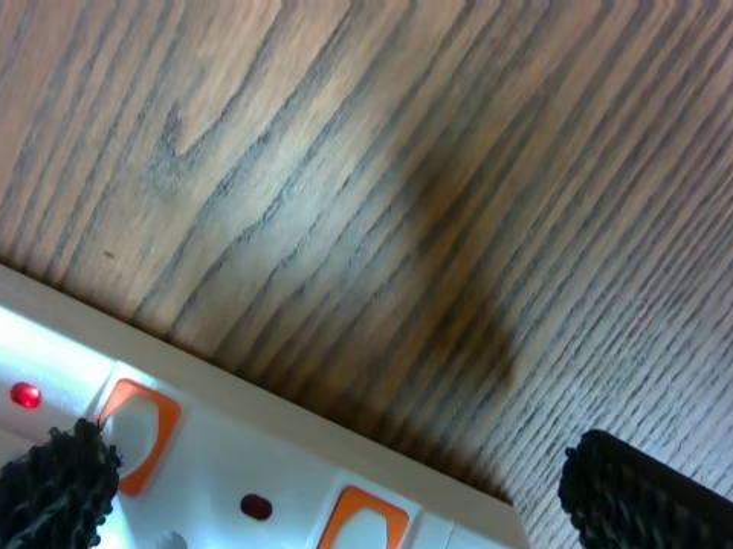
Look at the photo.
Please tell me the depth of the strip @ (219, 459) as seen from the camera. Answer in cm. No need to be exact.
Maybe 10 cm.
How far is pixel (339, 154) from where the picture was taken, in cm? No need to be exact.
The depth is 11 cm.
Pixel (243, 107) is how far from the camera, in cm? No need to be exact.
I'd estimate 11 cm.
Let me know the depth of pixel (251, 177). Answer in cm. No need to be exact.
About 11 cm from the camera.
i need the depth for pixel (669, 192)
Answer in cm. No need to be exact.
The camera is 11 cm from pixel (669, 192).
